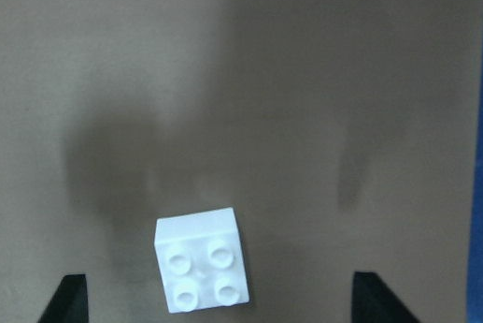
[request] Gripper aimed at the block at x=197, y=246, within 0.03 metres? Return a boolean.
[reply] True
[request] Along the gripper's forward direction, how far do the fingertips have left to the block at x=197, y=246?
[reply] 0.6 centimetres.
